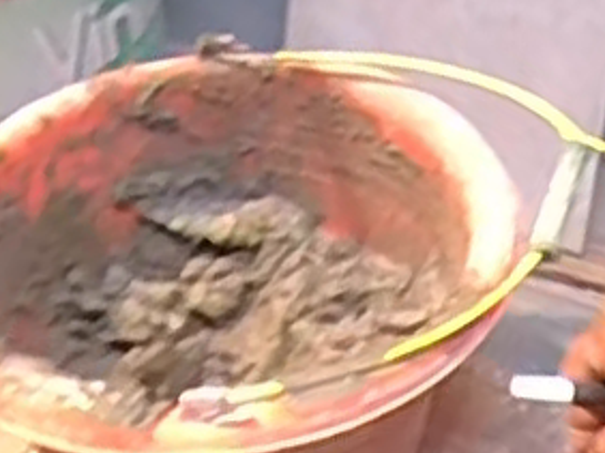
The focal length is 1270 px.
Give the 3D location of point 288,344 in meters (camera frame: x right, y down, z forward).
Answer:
(-0.007, 0.063, 0.688)

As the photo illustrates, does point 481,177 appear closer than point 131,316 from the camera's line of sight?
Yes

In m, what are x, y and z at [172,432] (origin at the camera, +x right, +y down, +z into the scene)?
(-0.051, 0.082, 0.527)

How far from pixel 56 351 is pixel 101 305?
35mm

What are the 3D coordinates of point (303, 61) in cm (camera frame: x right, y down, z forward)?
(0.1, -9.4, 72.0)

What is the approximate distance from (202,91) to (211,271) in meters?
0.106

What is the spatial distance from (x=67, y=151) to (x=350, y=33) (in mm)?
265

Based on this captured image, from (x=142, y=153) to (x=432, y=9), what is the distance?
0.789 feet

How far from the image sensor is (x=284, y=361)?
2.243ft

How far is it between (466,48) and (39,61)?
0.286 m

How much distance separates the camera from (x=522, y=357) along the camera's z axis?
0.809m

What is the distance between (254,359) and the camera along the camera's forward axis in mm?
703

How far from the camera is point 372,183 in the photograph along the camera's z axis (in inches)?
28.81

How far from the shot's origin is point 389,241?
28.78 inches

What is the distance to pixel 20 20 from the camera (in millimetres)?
832

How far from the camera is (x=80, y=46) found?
34.03 inches

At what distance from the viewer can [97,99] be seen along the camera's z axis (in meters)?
0.726

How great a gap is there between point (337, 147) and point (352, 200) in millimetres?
33

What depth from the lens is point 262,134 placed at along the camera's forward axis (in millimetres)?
748
